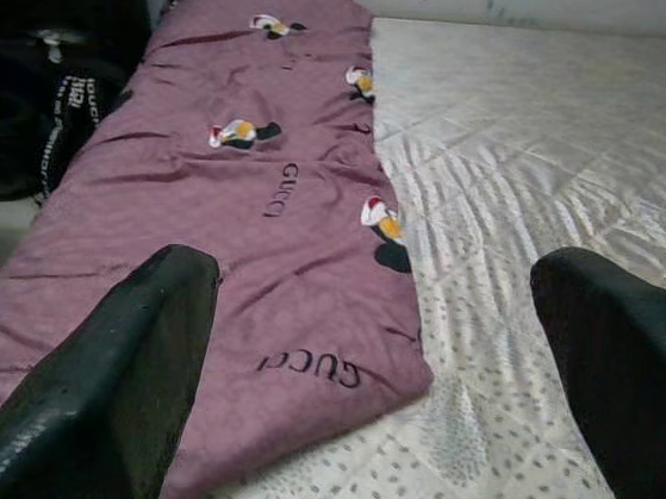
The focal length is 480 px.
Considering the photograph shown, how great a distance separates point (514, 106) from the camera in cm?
98.8

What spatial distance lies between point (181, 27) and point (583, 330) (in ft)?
3.860

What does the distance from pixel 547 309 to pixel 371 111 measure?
857 millimetres

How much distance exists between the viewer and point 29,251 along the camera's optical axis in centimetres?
58.6

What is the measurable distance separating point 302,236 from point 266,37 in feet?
2.226

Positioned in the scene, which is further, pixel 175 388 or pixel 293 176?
pixel 293 176

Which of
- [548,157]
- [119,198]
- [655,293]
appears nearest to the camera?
[655,293]

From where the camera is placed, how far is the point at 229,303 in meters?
0.526

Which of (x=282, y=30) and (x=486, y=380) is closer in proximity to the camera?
(x=486, y=380)

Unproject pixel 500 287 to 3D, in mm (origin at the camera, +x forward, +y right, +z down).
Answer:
(603, 210, 48)

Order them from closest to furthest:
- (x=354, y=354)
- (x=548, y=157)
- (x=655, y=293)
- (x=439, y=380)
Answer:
(x=655, y=293) → (x=354, y=354) → (x=439, y=380) → (x=548, y=157)

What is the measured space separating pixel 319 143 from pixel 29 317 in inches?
17.81

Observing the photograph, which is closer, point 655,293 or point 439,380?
point 655,293

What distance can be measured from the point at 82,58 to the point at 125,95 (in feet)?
1.063

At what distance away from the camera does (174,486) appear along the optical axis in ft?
1.182

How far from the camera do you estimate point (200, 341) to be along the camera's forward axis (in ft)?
0.309

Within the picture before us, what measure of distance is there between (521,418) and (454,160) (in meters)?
0.468

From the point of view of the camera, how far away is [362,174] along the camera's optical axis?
702 millimetres

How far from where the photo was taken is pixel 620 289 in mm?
76

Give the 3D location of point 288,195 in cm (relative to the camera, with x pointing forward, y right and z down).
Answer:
(67.0, -6.1, -7.4)

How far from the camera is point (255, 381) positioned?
415mm

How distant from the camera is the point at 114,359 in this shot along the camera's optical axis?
62 mm

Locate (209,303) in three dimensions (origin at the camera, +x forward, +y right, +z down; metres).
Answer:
(0.099, -0.025, 0.011)
